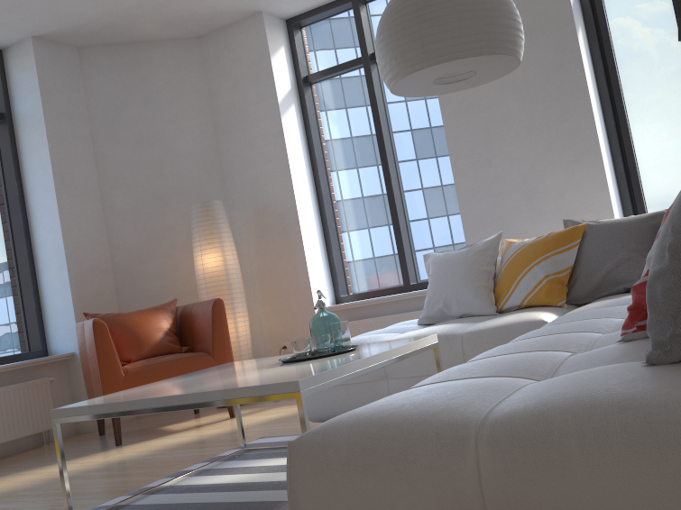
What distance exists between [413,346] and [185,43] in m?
4.36

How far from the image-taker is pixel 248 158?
21.1 feet

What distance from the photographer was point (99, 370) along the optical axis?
486 centimetres

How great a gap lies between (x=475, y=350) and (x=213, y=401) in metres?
1.50

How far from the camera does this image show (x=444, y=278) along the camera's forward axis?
14.5 ft

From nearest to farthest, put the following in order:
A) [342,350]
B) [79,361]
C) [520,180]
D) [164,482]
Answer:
[342,350], [164,482], [520,180], [79,361]

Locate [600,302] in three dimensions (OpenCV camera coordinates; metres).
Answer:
(1.15, 0.21, 3.59)

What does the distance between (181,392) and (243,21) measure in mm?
4421

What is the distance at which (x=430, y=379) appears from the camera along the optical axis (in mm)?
2051

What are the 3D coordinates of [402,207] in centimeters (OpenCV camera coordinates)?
(49, -37, 630)

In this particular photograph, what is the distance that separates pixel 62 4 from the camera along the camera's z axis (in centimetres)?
550

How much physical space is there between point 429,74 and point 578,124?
237cm

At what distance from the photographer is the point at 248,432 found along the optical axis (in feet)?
14.9

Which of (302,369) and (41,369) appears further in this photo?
(41,369)

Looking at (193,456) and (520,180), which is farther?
(520,180)

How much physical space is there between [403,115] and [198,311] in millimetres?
2241

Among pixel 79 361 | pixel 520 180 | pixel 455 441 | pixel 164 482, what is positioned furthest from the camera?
pixel 79 361

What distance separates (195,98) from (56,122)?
114 centimetres

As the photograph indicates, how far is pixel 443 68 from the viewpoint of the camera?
3.09 metres

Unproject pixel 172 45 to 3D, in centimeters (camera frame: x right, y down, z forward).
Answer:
(-139, -173, 656)

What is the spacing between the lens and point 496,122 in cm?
544

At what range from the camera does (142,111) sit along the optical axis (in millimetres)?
6437

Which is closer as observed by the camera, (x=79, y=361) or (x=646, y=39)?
(x=646, y=39)
